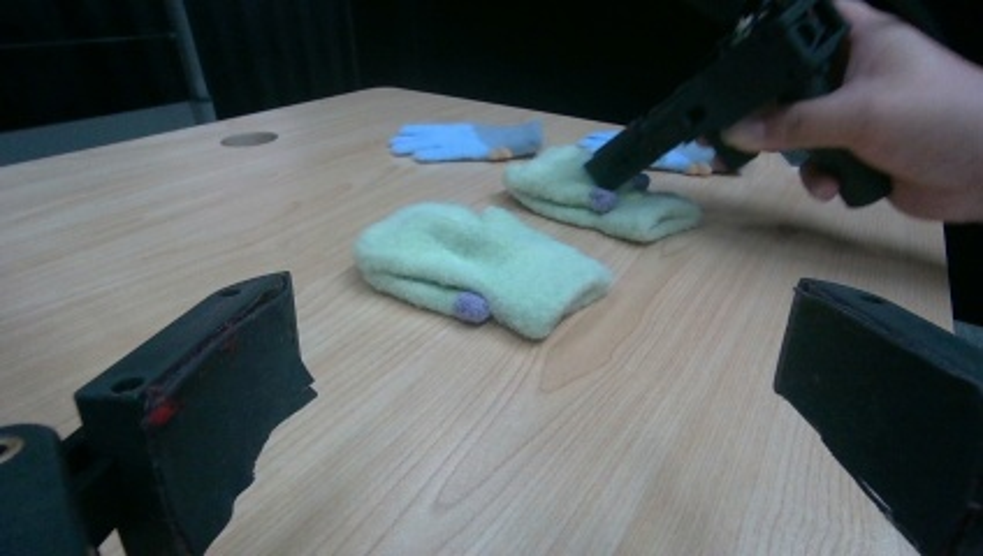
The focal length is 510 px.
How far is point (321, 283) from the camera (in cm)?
25.2
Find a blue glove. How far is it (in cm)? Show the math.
Position in the image: (434, 142)
Edges: (390, 143), (541, 140)
Apparent size = √((541 - 390)² + (143 - 140)²) = 151 px
True size ≈ 13.0 cm
Depth = focal length × true size / apparent size = 510 × 13.0 / 151 = 43.9 cm
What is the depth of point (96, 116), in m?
1.38
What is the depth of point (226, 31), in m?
1.50
